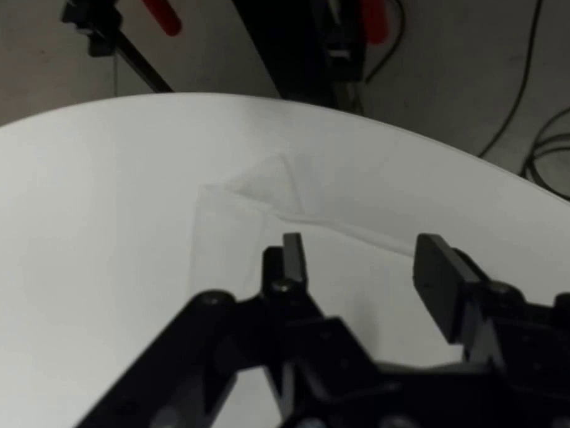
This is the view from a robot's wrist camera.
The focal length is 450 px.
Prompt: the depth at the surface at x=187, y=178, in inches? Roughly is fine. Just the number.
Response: 12

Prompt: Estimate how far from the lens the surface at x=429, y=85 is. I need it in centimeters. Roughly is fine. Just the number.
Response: 106

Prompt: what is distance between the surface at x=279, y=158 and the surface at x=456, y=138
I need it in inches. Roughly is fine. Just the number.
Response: 33

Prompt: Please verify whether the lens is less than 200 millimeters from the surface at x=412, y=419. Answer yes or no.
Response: Yes

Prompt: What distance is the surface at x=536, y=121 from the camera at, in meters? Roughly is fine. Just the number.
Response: 0.98

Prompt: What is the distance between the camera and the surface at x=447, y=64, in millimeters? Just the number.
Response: 1060

